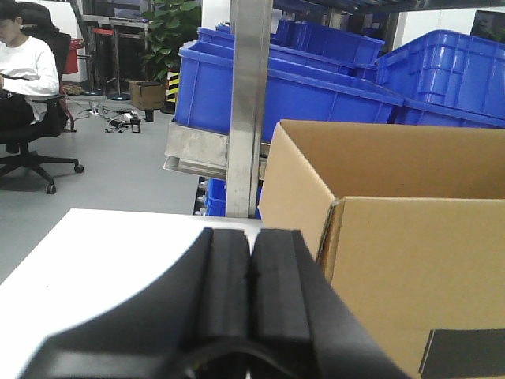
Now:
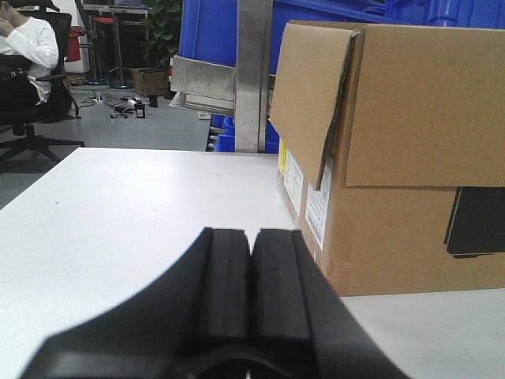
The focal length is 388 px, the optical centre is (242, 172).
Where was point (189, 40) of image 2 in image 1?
[185, 108]
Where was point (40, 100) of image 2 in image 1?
[35, 119]
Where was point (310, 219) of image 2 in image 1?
hidden
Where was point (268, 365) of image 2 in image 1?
on the gripper
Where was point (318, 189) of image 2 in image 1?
hidden
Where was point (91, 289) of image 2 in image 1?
out of view
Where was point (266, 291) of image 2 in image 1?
on the gripper
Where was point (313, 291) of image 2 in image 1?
on the gripper
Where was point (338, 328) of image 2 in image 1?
on the gripper
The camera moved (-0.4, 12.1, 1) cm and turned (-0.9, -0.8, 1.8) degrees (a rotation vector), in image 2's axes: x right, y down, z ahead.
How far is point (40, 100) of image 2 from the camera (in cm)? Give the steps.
Match in image 1: (35, 119)
Lens distortion: small
Corrected for the turn = (35, 119) rotated by (0.9, 0.8, -1.8) degrees = (40, 120)
Disparity in y = 120 - 100 = 20 px
Pixels from centre = 120 - 172 = -52 px
Depth = (focal length * move down - pixels from centre * move ahead) / disparity = (388 * 12.1 - (-52) * 1) / 20 = (4694.8 - (-52)) / 20 = 4746.8 / 20 = 237.3 cm
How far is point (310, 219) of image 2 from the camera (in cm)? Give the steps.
Match in image 1: hidden, so can't triangulate
Depth ≈ 39.3 cm
